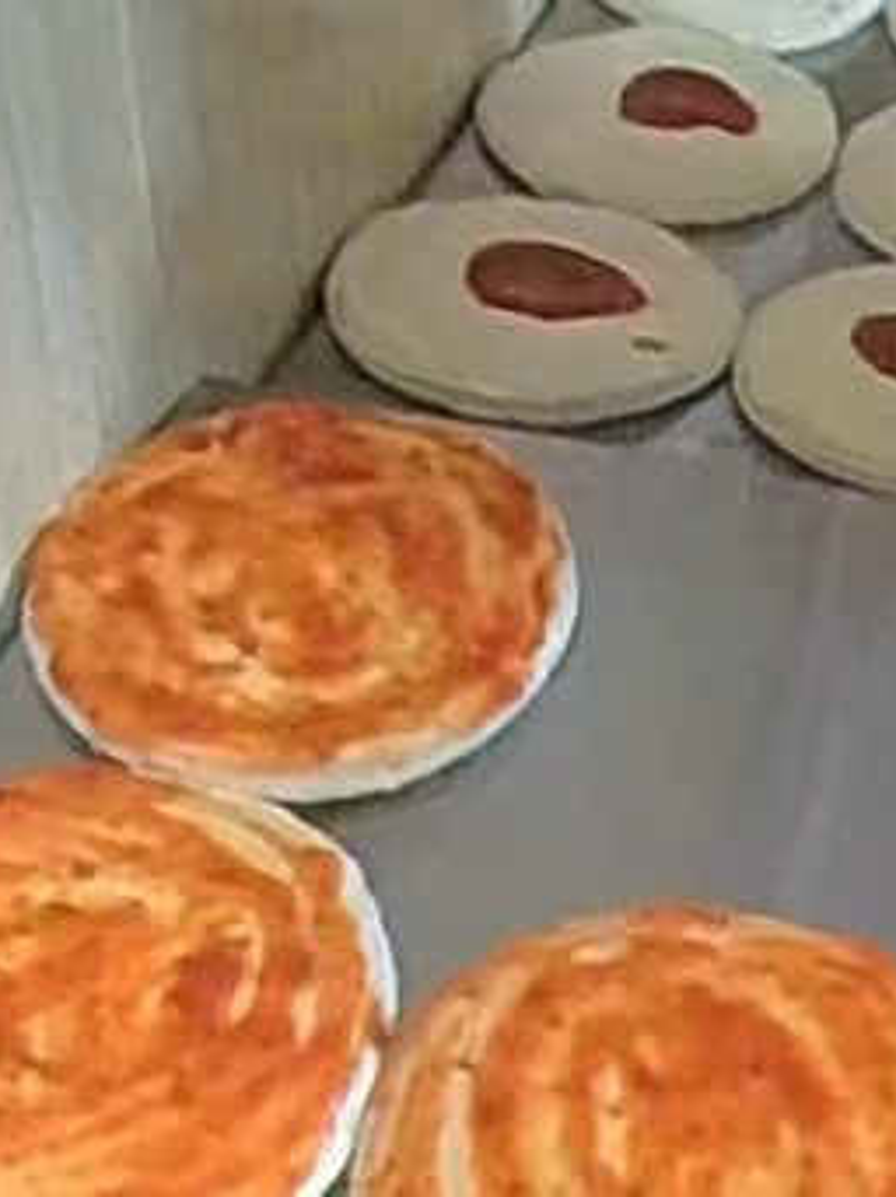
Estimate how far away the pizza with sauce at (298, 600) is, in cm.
82.6
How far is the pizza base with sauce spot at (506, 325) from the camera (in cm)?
107.7
